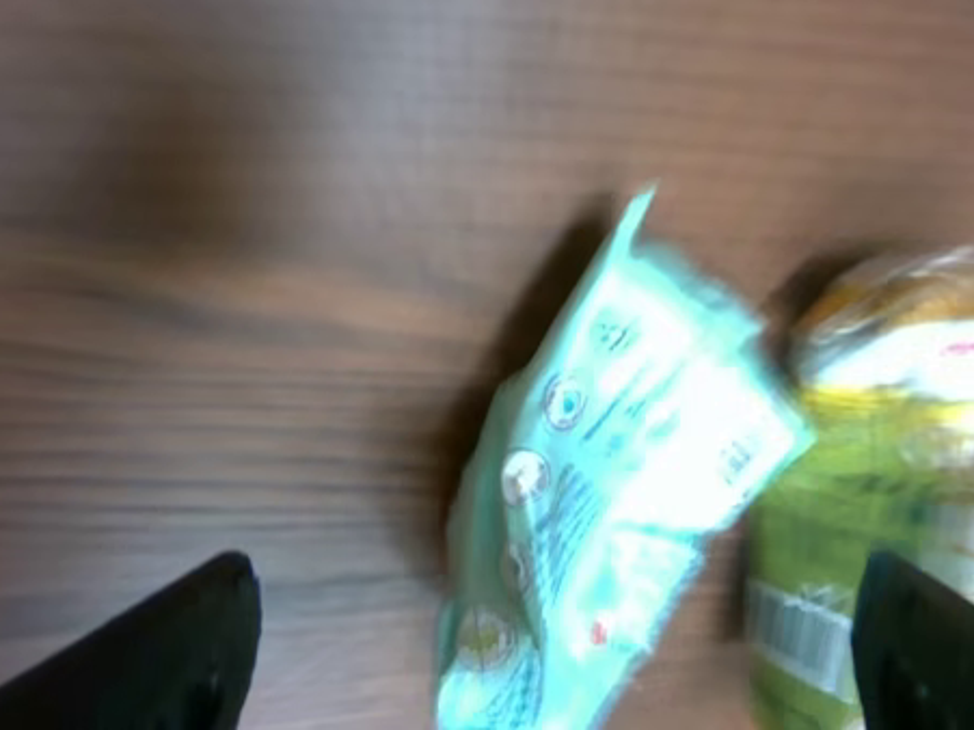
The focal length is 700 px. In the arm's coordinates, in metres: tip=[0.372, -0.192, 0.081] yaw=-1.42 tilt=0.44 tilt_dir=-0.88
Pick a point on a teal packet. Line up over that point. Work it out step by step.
Teal packet: at (644, 426)
Spot straight below the gripper: (417, 413)
Gap right in the picture ≈ 0.046 m
Gap up in the picture ≈ 0.000 m
Picture right, in the arm's axes = (cos(yaw), sin(yaw)) = (cos(-1.42), sin(-1.42)) = (0.150, -0.989)
Picture up, in the arm's axes = (-sin(yaw), cos(yaw)) = (0.989, 0.150)
Move = gap right × picture right + gap up × picture up = 0.046 × (0.150, -0.989) + 0.000 × (0.989, 0.150) = (0.007, -0.045) m
Goal = tip + move = (0.372, -0.192) + (0.007, -0.045) = (0.379, -0.237) m
Length of the move = √(0.007² + (-0.045)²) = 0.046 m
Already lined up (within 0.02 m)? 0.046 ≥ 0.02, so no
